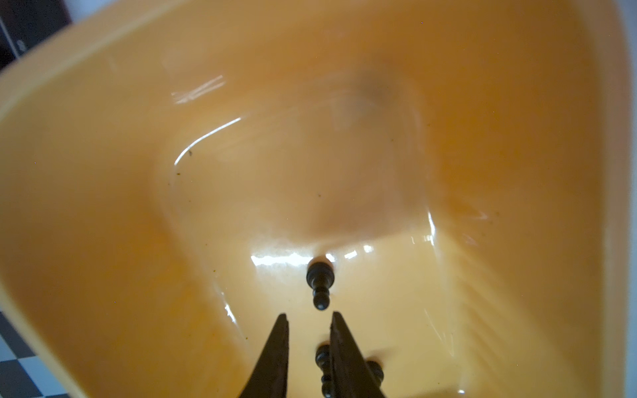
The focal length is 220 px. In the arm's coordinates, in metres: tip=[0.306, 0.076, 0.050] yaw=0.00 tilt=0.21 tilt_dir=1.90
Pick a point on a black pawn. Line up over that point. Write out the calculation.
Black pawn: pixel (320, 284)
Where the gripper would land: (307, 283)
Offset right in the picture ~ 0.007 m
Offset up in the picture ~ 0.001 m
Picture right, in the arm's axes = (cos(yaw), sin(yaw)) = (cos(0.00), sin(0.00)) = (1.000, 0.000)
Picture up, in the arm's axes = (-sin(yaw), cos(yaw)) = (0.000, 1.000)
Move = offset right * picture right + offset up * picture up = 0.007 * (1.000, 0.000) + 0.001 * (0.000, 1.000) = (0.007, 0.001) m
Target = tip + move = (0.306, 0.076) + (0.007, 0.001) = (0.313, 0.077) m
Distance to move = sqrt(0.007**2 + 0.001**2) = 0.007 m
Lined up before moving (within 0.02 m)? 0.007 < 0.02, so yes
